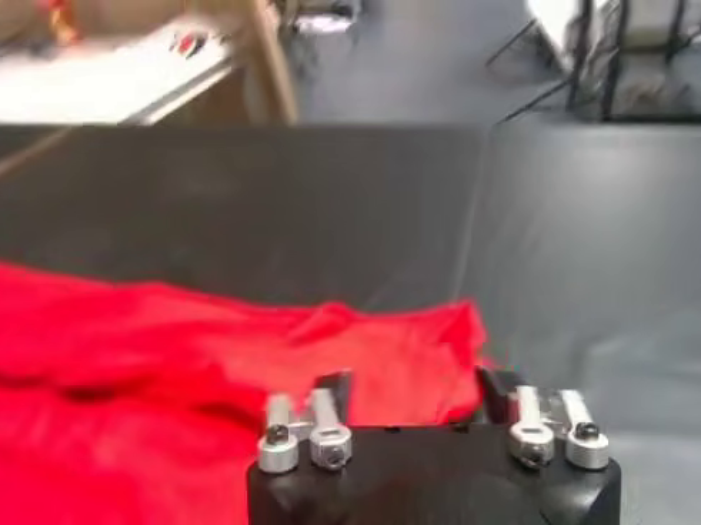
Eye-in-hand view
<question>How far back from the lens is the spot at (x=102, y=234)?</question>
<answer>Judging by eye, the spot at (x=102, y=234) is 0.529m from the camera.</answer>
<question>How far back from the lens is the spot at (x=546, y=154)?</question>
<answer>Judging by eye, the spot at (x=546, y=154) is 0.498m from the camera.</answer>
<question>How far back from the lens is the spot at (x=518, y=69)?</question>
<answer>Judging by eye, the spot at (x=518, y=69) is 2.946m from the camera.</answer>
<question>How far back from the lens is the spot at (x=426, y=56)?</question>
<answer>Judging by eye, the spot at (x=426, y=56) is 3.404m from the camera.</answer>
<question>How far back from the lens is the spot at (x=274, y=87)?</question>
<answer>Judging by eye, the spot at (x=274, y=87) is 1.191m from the camera.</answer>
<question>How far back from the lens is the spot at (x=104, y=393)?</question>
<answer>Judging by eye, the spot at (x=104, y=393) is 0.331m from the camera.</answer>
